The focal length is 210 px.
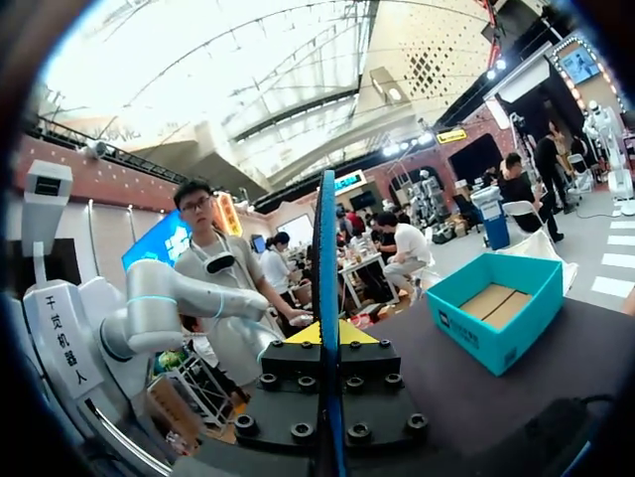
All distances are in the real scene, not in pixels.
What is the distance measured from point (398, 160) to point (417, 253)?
5709 millimetres

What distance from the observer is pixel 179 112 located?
2959 mm

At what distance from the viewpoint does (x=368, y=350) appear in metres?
0.080

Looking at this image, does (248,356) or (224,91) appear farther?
(224,91)

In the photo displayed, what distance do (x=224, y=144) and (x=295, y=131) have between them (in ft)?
7.661

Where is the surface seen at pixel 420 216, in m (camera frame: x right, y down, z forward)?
(2.133, -0.687, 4.716)

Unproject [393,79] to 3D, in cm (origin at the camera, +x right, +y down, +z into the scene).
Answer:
(196.3, -529.0, 492.2)

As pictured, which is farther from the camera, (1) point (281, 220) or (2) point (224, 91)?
(1) point (281, 220)

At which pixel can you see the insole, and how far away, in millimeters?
[327,299], 88 millimeters

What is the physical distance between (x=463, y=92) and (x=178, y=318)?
7.219m

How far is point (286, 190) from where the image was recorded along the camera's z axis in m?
7.421

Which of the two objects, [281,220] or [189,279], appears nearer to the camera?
[189,279]

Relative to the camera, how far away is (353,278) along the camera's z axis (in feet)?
9.222

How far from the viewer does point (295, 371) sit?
0.236 ft

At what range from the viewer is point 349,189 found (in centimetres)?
741.0

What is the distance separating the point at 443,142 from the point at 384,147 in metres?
2.372

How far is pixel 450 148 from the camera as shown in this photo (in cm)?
550.8

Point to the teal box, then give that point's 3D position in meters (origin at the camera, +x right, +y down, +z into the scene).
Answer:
(495,307), at (0.528, 0.203, 0.500)

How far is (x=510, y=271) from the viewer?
1.652ft
